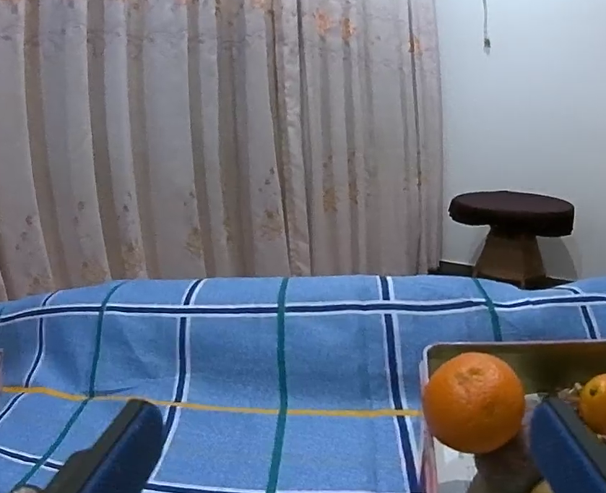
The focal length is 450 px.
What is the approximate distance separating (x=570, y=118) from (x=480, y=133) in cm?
52.6

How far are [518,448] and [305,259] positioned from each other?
138.9 cm

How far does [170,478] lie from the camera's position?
8.75 inches

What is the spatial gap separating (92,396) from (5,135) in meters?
0.76

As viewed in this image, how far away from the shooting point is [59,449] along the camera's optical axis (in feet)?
0.79

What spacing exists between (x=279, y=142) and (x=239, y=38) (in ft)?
1.26

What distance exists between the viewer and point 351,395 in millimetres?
288

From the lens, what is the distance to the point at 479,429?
162 mm

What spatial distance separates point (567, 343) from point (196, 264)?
1.09 metres

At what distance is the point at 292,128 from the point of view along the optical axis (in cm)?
144.2

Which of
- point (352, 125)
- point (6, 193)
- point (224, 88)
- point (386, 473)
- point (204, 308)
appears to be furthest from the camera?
point (352, 125)

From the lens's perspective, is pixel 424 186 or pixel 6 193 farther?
pixel 424 186

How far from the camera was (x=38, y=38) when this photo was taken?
0.82 metres

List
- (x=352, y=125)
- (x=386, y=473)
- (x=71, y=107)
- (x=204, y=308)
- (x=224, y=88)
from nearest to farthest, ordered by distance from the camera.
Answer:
(x=386, y=473), (x=204, y=308), (x=71, y=107), (x=224, y=88), (x=352, y=125)

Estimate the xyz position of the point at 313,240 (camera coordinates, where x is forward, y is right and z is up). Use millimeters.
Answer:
(1605, 36, 22)

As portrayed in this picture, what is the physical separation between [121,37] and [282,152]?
0.68 metres

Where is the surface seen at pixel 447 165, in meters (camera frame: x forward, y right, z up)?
(2.445, 0.829, 0.477)

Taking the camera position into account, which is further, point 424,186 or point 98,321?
point 424,186

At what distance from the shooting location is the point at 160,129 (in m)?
1.12

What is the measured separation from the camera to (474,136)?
7.608ft

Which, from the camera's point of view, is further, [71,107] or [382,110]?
[382,110]

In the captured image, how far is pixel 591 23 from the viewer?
5.767 feet

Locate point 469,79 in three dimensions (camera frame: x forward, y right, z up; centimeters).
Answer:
(225.4, 92.1, 96.0)
